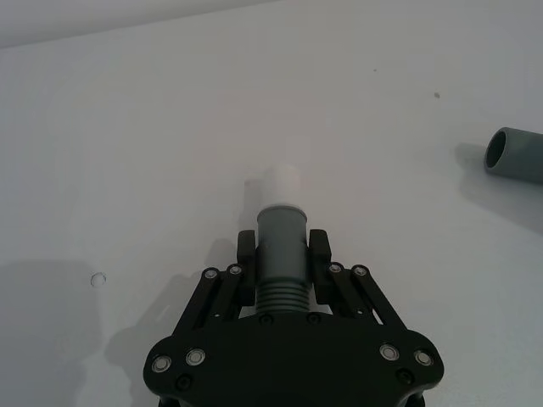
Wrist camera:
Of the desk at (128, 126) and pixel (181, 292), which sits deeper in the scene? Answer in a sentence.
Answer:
Between the desk at (128, 126) and pixel (181, 292), the more distant from the lens is the desk at (128, 126).
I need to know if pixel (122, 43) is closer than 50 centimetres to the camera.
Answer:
Yes
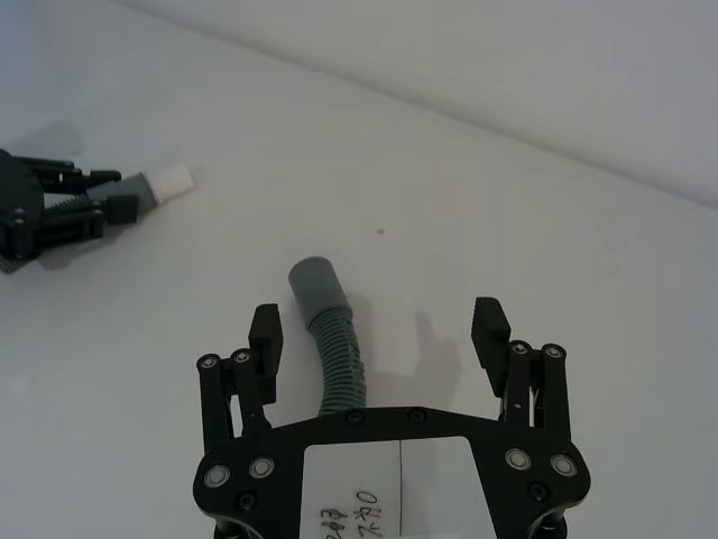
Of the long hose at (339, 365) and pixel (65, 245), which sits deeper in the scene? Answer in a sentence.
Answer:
Between the long hose at (339, 365) and pixel (65, 245), the more distant from the lens is pixel (65, 245).
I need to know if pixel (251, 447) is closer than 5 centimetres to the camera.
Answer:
No
